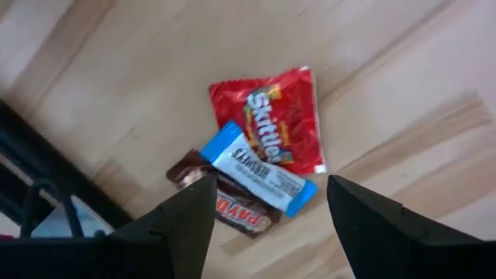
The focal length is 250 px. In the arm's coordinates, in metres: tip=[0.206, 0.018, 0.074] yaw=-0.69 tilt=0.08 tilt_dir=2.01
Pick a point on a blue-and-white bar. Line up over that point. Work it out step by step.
Blue-and-white bar: pixel (258, 168)
Where the gripper would land: (272, 136)
Gap right in the image ≈ -0.010 m
Gap up in the image ≈ -0.021 m
Image right, in the arm's axes = (cos(yaw), sin(yaw)) = (cos(-0.69), sin(-0.69)) = (0.771, -0.637)
Image up, in the arm's axes = (-sin(yaw), cos(yaw)) = (0.637, 0.771)
Move = gap right · image right + gap up · image up = -0.010 · (0.771, -0.637) + (-0.021) · (0.637, 0.771) = (-0.021, -0.010) m
New position = tip + move = (0.206, 0.018) + (-0.021, -0.010) = (0.185, 0.008) m
Distance to move = √((-0.021)² + (-0.010)²) = 0.023 m
Lined up before the move (within 0.02 m)? 0.023 ≥ 0.02, so no
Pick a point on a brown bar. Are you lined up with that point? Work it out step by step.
Brown bar: pixel (225, 203)
Where the gripper would land: (272, 136)
Gap right in the image ≈ -0.035 m
Gap up in the image ≈ -0.050 m
Image right, in the arm's axes = (cos(yaw), sin(yaw)) = (cos(-0.69), sin(-0.69)) = (0.771, -0.637)
Image up, in the arm's axes = (-sin(yaw), cos(yaw)) = (0.637, 0.771)
Move = gap right · image right + gap up · image up = -0.035 · (0.771, -0.637) + (-0.050) · (0.637, 0.771) = (-0.059, -0.016) m
New position = tip + move = (0.206, 0.018) + (-0.059, -0.016) = (0.147, 0.002) m
Distance to move = √((-0.059)² + (-0.016)²) = 0.061 m
Lined up (within 0.02 m)? 0.061 ≥ 0.02, so no
